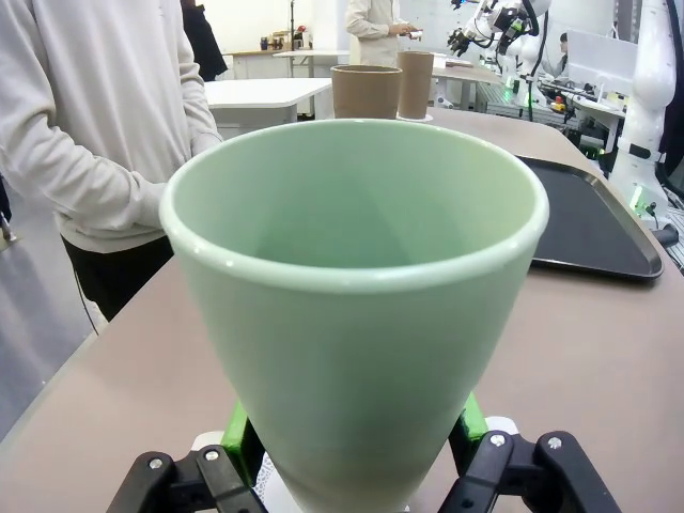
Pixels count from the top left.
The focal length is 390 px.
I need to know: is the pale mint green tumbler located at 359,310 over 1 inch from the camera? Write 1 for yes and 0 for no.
1

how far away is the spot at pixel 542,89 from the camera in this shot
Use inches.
90.8 inches

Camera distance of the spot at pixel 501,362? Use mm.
266 millimetres

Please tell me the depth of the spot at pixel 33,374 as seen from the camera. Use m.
1.236 metres

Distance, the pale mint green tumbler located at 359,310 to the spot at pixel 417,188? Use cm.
6.3 centimetres

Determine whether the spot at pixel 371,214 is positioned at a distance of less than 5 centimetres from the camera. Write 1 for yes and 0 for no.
0

